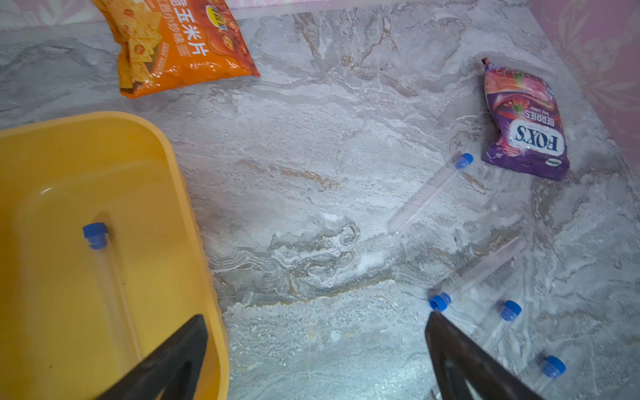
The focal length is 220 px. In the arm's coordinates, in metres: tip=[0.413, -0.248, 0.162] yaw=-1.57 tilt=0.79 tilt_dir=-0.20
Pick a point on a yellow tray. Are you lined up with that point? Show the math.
Yellow tray: at (69, 155)
Where the gripper would land if lowered vertically: (289, 293)
Error right in the image: about -0.200 m
Error up in the image: about 0.113 m
Image right, in the arm's axes = (cos(yaw), sin(yaw)) = (cos(-1.57), sin(-1.57)) = (0.001, -1.000)
Image up, in the arm's axes = (-sin(yaw), cos(yaw)) = (1.000, 0.001)
Move = error right * image right + error up * image up = -0.200 * (0.001, -1.000) + 0.113 * (1.000, 0.001) = (0.113, 0.200) m
Target = tip + move = (0.413, -0.248) + (0.113, 0.200) = (0.526, -0.048) m
Distance to move = sqrt(0.113^2 + 0.200^2) = 0.230 m
Lined up (within 0.02 m)? 0.230 >= 0.02, so no
